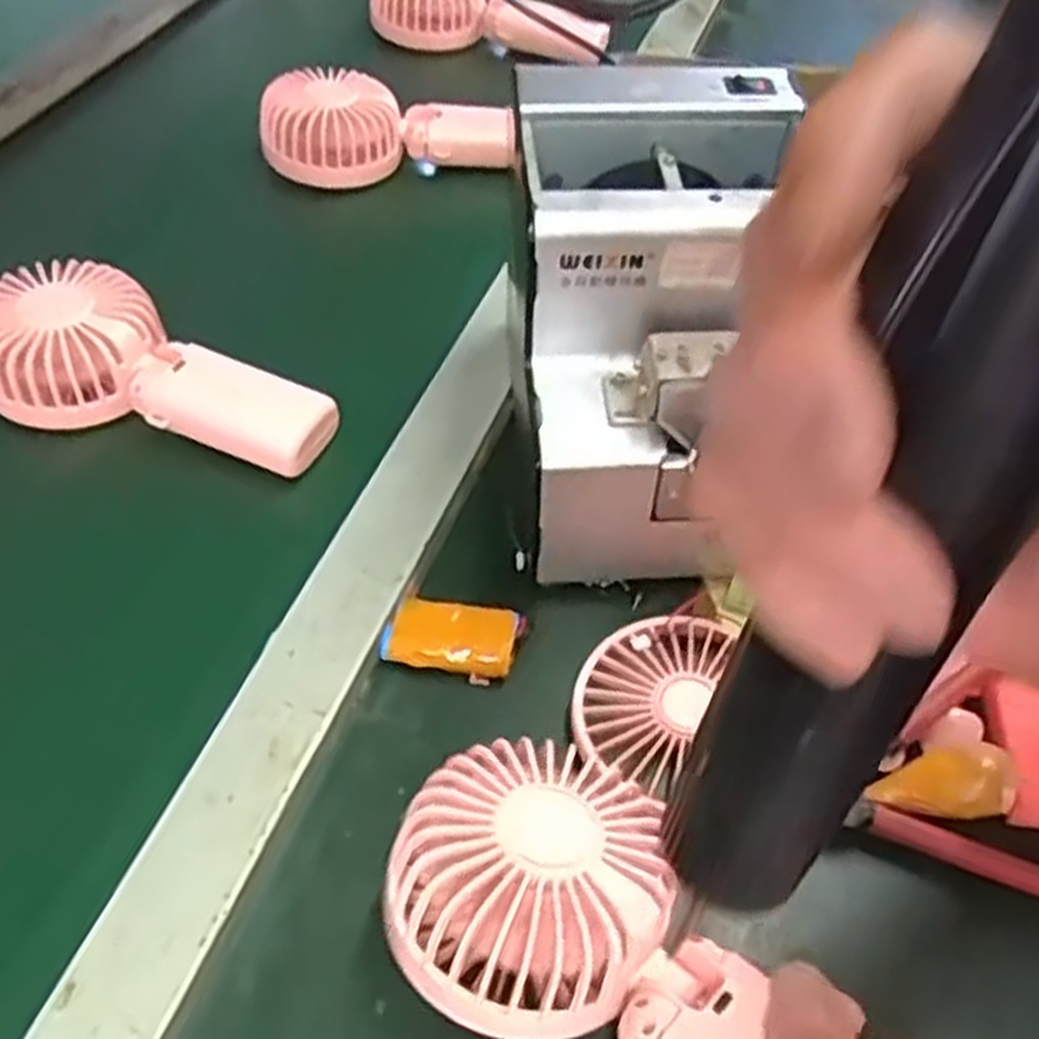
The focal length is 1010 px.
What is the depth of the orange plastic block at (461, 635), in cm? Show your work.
Edges: (390, 621), (515, 653)
Real size ≈ 5.3 cm
Size in the image = √((515 - 390)² + (653 - 621)²) = 129 px
Distance from the camera = focal length · real size / size in the image = 1010 · 5.3 / 129 = 41.5 cm
